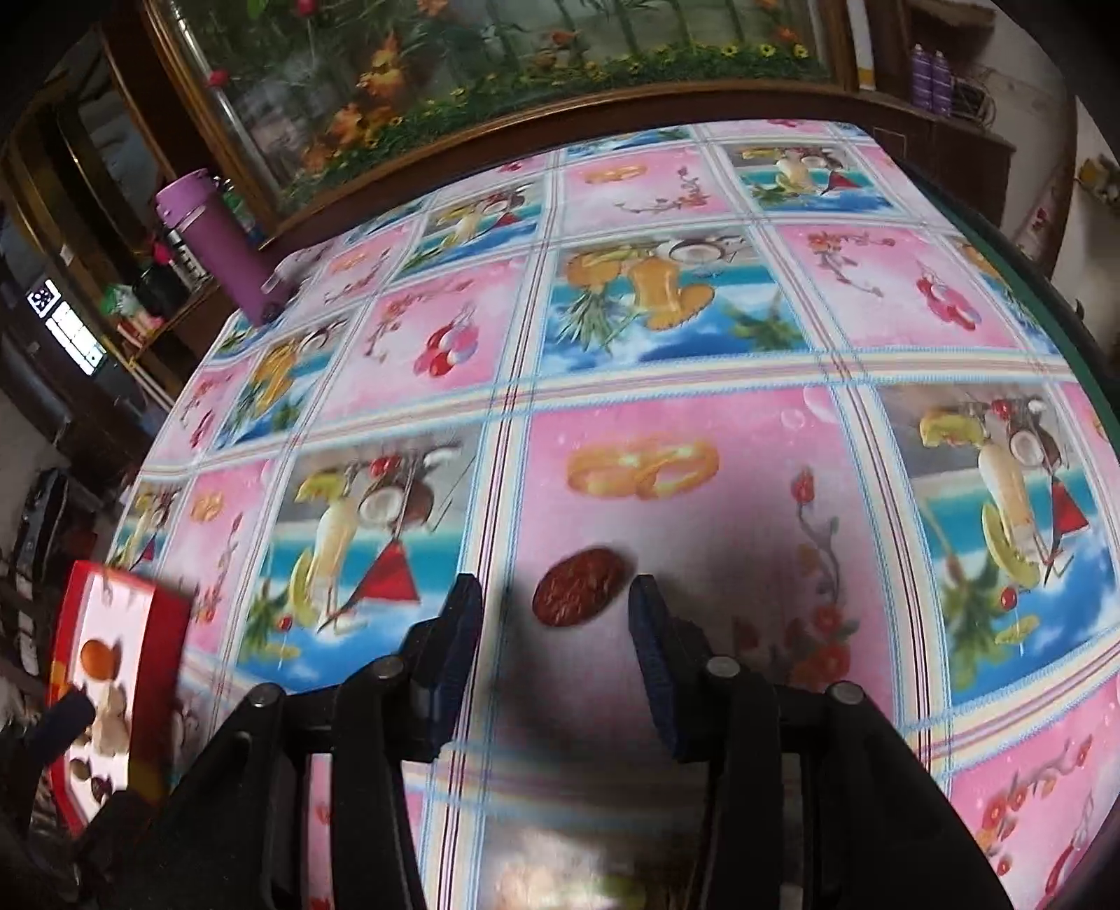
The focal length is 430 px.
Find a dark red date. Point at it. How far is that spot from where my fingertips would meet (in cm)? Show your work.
Where the fingertips would meet: at (558, 591), depth: about 12.9 cm
Dark red date: at (578, 576), depth: about 13.0 cm
Ahead = object depth - fingertip depth = 13.0 - 12.9 = 0.1 cm
Right of the fingertips: about 0.6 cm
Down from the fingertips: about -0.5 cm
Total distance = sqrt(ahead^2 + right^2 + down^2) = sqrt(0.1^2 + 0.6^2 + (-0.5)^2) = 0.8 cm
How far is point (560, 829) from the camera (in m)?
0.089
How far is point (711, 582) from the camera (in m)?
0.118
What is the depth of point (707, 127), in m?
0.291
